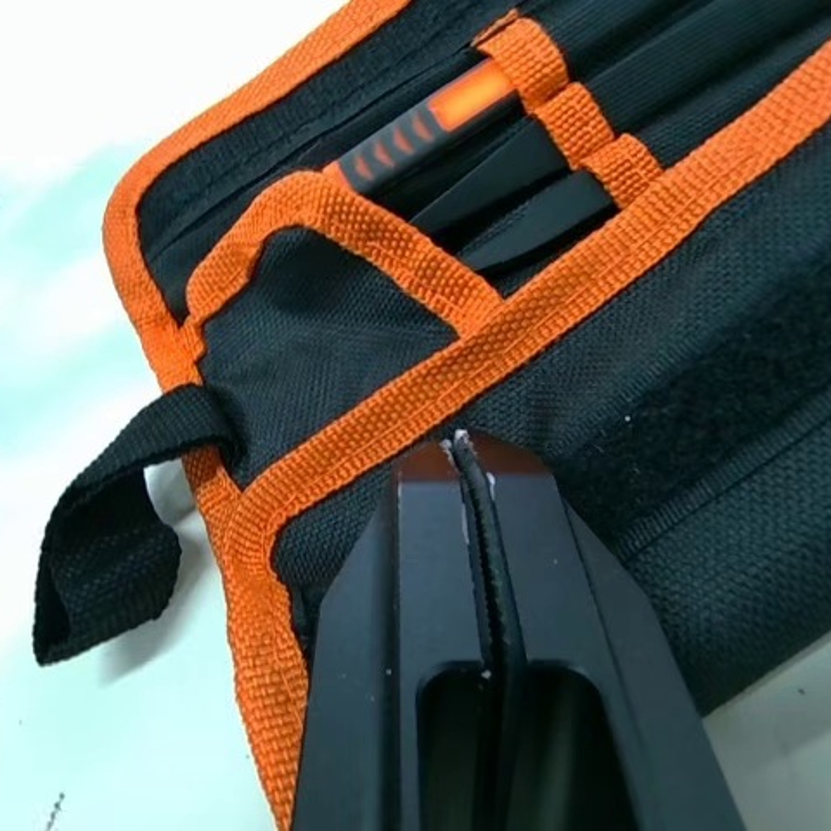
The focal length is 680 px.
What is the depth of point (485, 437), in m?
0.10
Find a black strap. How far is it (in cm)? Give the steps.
Location: (108, 566)
Endpoints: (65, 658), (185, 386)
Span in pixels = √((185 - 65)² + (658 - 386)²) = 297 px
Real span ≈ 4.9 cm
Depth = focal length × real span / span in pixels = 680 × 4.9 / 297 = 11.2 cm
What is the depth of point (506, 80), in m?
0.12
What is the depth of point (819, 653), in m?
0.08
